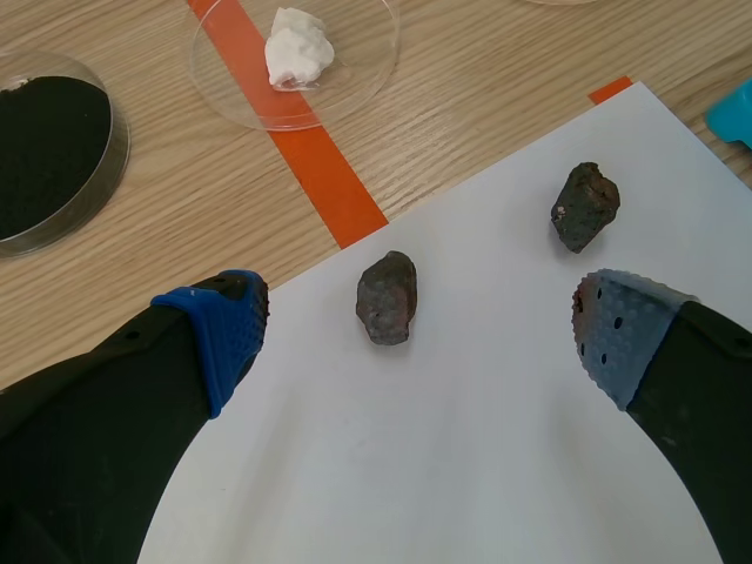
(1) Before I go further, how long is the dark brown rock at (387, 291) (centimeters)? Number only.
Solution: 2.8
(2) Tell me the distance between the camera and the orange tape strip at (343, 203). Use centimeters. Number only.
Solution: 17.2
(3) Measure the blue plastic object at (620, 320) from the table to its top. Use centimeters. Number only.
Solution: 6.7
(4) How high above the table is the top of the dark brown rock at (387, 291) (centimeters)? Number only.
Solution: 2.2
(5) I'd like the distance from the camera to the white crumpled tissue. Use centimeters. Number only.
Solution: 18.0
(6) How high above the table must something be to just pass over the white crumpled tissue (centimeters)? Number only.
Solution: 1.7
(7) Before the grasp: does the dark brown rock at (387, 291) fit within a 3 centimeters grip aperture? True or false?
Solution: True.
